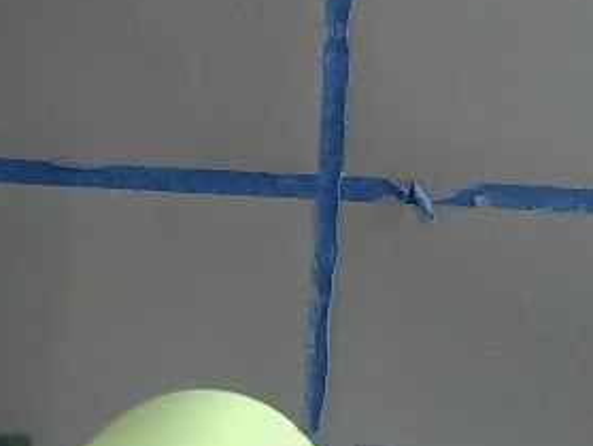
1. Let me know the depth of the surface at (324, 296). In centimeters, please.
39.9 centimeters
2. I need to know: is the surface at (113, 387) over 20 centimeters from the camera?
Yes
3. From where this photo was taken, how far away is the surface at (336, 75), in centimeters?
38.0 centimeters
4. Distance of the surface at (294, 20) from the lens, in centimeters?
37.6 centimeters
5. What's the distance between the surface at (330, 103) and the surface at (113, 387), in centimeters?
14.7 centimeters
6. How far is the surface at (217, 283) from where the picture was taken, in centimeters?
39.8 centimeters
